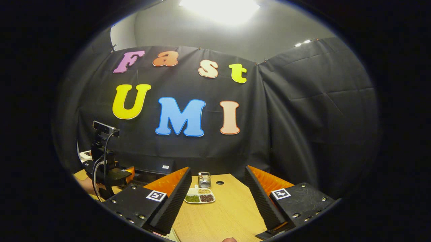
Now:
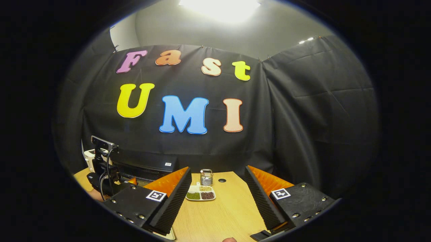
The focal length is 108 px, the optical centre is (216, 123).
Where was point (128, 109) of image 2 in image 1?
[124, 110]
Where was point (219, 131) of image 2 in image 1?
[215, 134]
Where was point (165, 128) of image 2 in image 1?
[161, 130]
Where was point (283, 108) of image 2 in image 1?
[279, 110]
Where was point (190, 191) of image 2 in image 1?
[188, 194]
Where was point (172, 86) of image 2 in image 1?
[169, 88]
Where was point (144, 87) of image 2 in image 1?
[141, 88]
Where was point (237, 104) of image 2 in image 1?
[234, 106]
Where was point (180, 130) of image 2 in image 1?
[177, 132]
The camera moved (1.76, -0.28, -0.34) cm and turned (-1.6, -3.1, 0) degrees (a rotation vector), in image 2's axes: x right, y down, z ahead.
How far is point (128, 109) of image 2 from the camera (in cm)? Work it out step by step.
In image 1: (124, 110)
Lens distortion: too large to triangulate
Estimated depth ≈ 60.6 cm
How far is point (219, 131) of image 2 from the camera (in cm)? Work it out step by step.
In image 1: (215, 134)
Lens distortion: small
Without the rotation = (215, 134) rotated by (1.6, 3.1, 0) degrees = (221, 131)
Disparity in x = 221 - 219 = 2 px, too small to triangulate
Estimated depth ≈ 75.2 cm
